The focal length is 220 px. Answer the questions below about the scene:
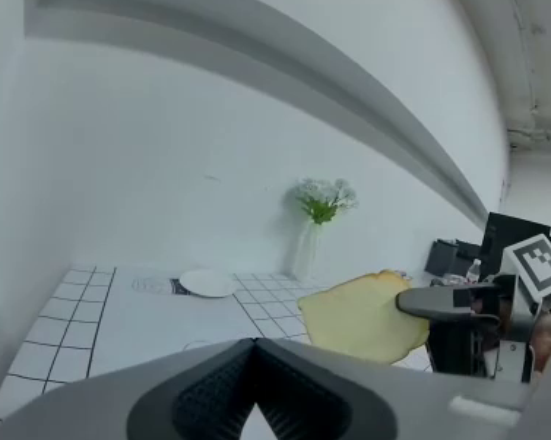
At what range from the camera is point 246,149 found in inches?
24.77

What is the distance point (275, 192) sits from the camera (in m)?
0.707

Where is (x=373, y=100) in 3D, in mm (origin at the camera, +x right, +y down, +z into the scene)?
(386, -470, 784)

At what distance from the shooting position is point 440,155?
1115 millimetres

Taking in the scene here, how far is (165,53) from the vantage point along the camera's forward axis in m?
0.456

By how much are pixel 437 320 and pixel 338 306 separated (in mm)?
110

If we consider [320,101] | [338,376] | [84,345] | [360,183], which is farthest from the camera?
[360,183]

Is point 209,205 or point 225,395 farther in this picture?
point 209,205

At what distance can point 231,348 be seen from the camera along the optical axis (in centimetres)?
9.1

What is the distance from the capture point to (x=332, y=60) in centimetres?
60.5

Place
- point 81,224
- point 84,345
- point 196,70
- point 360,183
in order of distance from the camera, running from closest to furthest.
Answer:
point 84,345 → point 81,224 → point 196,70 → point 360,183

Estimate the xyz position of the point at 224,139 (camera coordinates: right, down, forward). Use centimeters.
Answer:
(-14.0, -22.6, 58.9)

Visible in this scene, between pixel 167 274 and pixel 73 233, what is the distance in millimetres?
267

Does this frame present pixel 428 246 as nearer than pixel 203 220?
No

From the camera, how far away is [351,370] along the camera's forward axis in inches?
2.85

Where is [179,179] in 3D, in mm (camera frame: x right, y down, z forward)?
(-252, -111, 545)

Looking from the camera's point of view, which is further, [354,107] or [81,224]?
[354,107]

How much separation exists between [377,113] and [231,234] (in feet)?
2.651

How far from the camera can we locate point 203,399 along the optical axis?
62 millimetres

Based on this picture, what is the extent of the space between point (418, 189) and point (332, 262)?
784 mm

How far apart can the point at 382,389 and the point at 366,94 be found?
926 mm

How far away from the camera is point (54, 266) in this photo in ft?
1.310

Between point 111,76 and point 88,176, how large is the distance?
0.825ft
